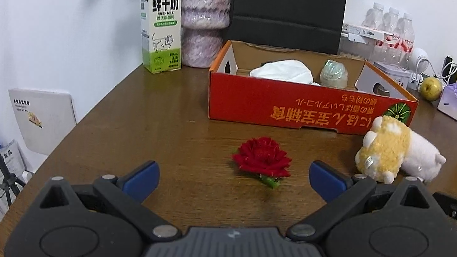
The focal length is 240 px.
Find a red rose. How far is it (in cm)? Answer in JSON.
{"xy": [262, 159], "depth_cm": 22.0}
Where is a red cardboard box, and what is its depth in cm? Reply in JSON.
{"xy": [286, 105], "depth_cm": 31.0}
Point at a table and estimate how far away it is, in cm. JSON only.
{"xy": [160, 121], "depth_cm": 32.0}
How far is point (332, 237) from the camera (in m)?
0.054
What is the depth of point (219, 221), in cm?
18.3
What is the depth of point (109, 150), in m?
0.250
